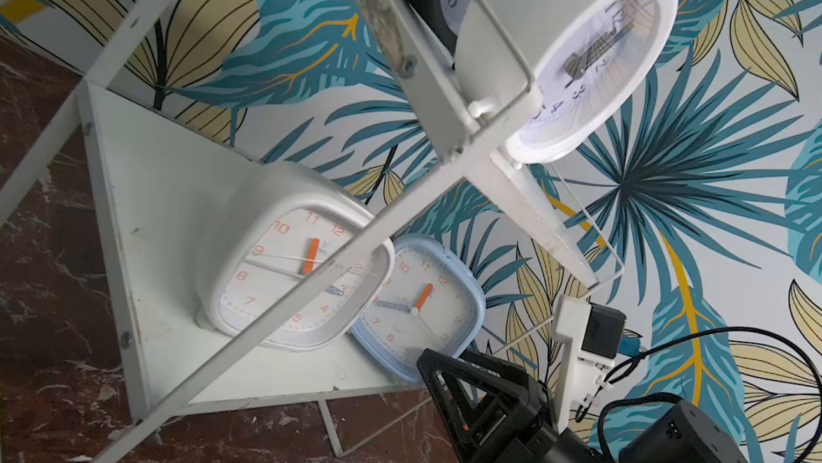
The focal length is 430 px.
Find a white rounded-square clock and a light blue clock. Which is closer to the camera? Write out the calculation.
White rounded-square clock: at (292, 217), depth ≈ 21.5 cm
Light blue clock: at (424, 313), depth ≈ 32.7 cm
Depths: 21.5 < 32.7
Answer: white rounded-square clock
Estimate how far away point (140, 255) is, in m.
0.22
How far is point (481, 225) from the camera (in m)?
0.95
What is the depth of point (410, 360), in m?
0.34
